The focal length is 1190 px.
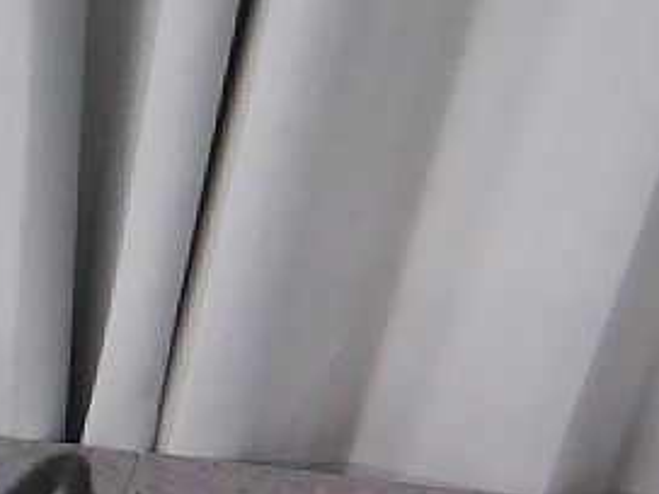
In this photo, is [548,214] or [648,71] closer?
[648,71]

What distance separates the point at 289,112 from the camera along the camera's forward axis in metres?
0.60

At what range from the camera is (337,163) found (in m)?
0.63

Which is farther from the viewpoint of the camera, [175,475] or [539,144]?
[175,475]

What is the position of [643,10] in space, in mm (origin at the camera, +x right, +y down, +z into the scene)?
(154, -116, 577)

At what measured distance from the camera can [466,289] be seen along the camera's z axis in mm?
678

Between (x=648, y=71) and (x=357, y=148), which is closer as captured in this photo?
(x=648, y=71)

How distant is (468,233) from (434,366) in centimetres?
9.2

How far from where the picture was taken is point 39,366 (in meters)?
0.68

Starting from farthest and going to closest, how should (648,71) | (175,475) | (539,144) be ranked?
1. (175,475)
2. (539,144)
3. (648,71)

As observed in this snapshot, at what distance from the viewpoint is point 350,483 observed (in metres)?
0.71

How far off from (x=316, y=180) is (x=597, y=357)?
0.624 feet

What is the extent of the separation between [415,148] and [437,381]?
15.0 cm

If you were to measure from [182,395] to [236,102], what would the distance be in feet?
0.60

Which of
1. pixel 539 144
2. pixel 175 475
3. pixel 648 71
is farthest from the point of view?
pixel 175 475

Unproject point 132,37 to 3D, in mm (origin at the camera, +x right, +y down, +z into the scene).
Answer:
(-99, -105, 601)

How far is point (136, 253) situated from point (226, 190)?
6.1 cm

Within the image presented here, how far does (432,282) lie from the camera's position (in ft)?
2.25

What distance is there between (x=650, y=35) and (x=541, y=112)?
70mm

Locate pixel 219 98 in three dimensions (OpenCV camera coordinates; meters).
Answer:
(-0.055, -0.075, 0.601)

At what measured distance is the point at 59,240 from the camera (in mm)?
642

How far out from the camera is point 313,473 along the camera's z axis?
70.8 cm

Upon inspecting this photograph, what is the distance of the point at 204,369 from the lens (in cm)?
67.7
